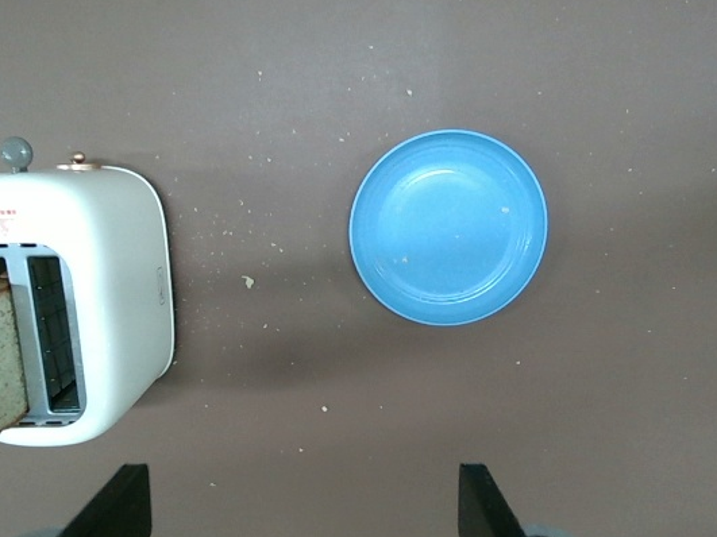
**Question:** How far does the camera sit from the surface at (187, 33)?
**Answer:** 19.8 in

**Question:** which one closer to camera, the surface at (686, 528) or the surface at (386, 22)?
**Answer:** The surface at (386, 22)

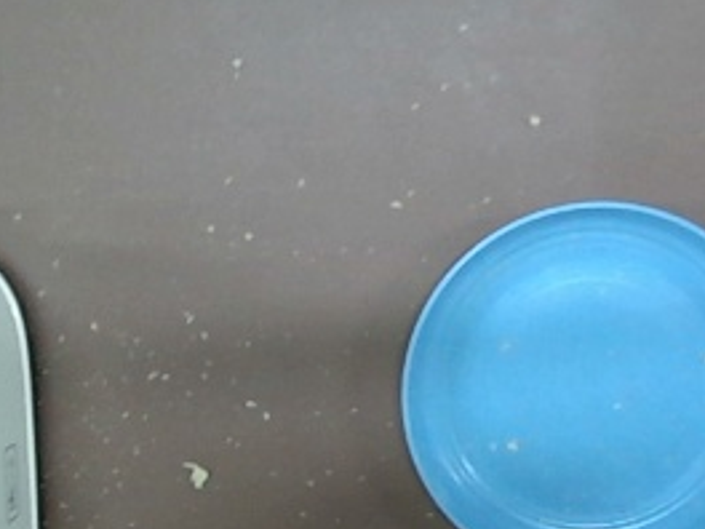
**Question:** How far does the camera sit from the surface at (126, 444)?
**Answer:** 22.0 in

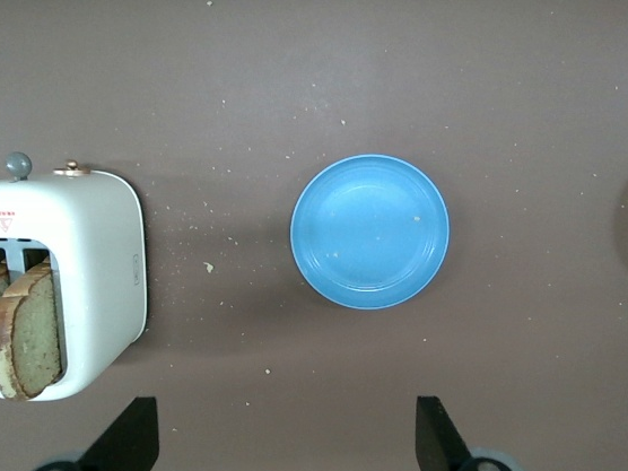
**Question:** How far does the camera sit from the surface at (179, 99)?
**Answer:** 21.1 in

